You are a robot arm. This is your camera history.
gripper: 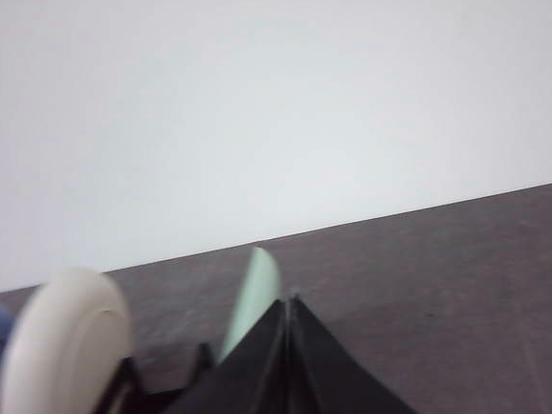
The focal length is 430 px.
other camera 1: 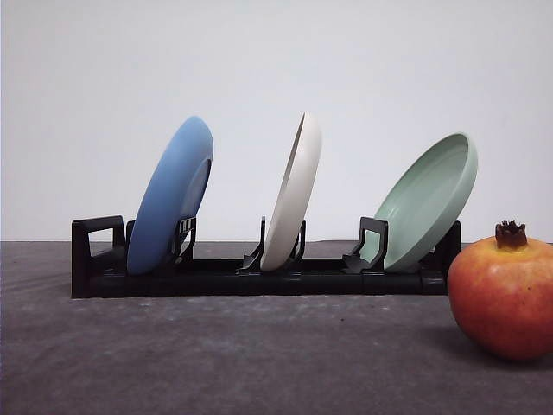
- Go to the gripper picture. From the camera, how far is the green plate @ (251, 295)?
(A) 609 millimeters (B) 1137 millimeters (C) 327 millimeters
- C
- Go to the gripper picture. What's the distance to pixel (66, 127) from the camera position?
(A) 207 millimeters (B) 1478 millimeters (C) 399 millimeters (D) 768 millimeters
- D
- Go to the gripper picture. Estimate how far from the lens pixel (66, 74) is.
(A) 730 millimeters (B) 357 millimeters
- A
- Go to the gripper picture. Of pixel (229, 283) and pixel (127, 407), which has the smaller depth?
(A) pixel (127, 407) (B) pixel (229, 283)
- A
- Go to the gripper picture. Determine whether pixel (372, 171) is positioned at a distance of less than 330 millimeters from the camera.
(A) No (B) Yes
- A
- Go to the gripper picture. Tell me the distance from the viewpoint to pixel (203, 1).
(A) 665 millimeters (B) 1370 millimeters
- A
